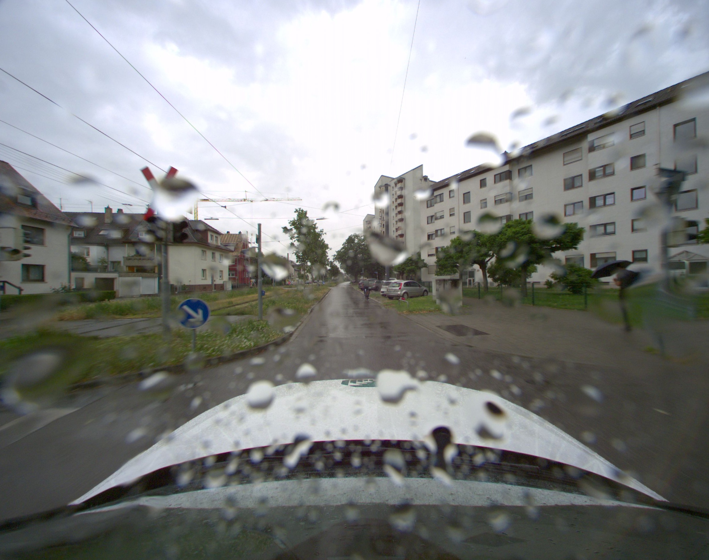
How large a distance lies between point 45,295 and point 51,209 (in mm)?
8737

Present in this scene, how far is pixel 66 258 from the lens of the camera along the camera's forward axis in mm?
22061

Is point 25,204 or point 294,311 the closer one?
point 294,311

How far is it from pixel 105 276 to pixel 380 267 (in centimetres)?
5780

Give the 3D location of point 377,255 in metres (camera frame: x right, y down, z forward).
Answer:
(5.27, -6.41, 75.52)

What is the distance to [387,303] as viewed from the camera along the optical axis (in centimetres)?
1687

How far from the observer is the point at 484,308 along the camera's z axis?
12255 mm

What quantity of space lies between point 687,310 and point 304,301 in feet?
53.0

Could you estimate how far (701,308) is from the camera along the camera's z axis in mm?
9772

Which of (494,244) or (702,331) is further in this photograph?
(494,244)

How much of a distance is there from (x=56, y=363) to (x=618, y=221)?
3577cm

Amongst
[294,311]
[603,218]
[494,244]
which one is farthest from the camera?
[603,218]

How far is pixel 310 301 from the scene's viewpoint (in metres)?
16.4

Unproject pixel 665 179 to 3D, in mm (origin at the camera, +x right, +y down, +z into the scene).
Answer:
(6335, -2017, 5499)

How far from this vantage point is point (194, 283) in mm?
35862

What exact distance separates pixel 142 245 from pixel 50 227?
52.2 ft

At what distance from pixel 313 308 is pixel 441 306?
6300 mm

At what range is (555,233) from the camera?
48.5 feet

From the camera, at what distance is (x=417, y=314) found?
11525 millimetres

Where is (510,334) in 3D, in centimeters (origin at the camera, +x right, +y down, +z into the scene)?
(406, 147, 715)

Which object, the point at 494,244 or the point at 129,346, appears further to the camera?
the point at 494,244

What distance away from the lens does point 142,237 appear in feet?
119

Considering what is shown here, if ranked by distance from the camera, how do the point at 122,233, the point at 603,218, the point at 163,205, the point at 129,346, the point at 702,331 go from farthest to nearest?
the point at 122,233 → the point at 603,218 → the point at 702,331 → the point at 163,205 → the point at 129,346
